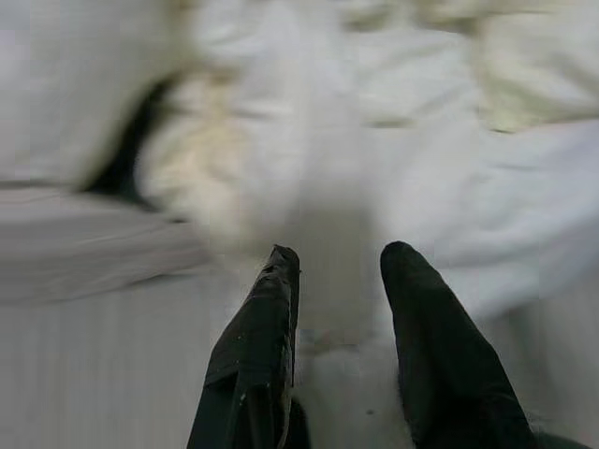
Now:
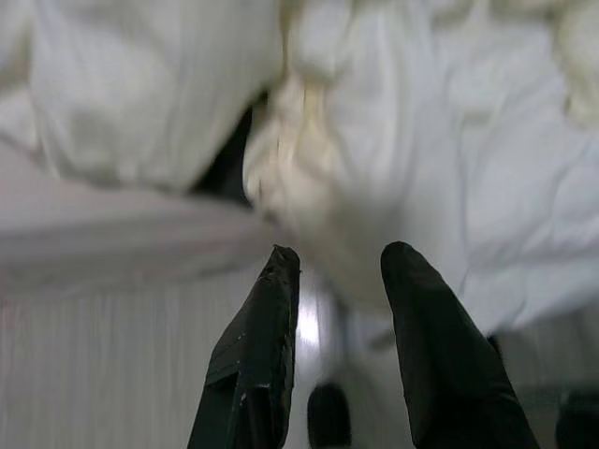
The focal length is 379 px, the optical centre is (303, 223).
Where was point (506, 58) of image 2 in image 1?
[426, 63]
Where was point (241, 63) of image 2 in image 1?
[129, 46]
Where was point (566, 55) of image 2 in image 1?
[483, 65]
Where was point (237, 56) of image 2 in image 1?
[122, 38]
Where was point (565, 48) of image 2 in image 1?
[483, 58]
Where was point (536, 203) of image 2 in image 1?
[452, 212]
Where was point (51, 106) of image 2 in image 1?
out of view
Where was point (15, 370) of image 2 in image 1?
out of view
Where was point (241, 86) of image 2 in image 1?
[131, 73]
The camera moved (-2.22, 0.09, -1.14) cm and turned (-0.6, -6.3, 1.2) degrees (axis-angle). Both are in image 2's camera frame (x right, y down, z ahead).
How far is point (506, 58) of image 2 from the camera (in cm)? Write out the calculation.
Same point in image 1: (426, 63)
Lens distortion: small
Without the rotation = (426, 63) rotated by (0.6, 6.3, -1.2) degrees = (471, 48)
Parallax in x = 471 - 506 = -35 px
Pixels from centre = 471 - 303 = 168 px
Depth = (focal length · move right - pixels from centre · move ahead) / parallax = (379 · (-2.22) - 168 · (-1.14)) / (-35) = (-841.38 - (-191.52)) / (-35) = -649.86 / (-35) = 18.6 cm
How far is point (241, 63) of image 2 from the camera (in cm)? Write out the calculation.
Same point in image 1: (129, 46)
Lens distortion: small
Without the rotation = (129, 46) rotated by (0.6, 6.3, -1.2) degrees = (173, 52)
Parallax in x = 173 - 241 = -68 px
Pixels from centre = 173 - 303 = -130 px
Depth = (focal length · move right - pixels from centre · move ahead) / parallax = (379 · (-2.22) - (-130) · (-1.14)) / (-68) = (-841.38 - 148.2) / (-68) = -989.58 / (-68) = 14.6 cm
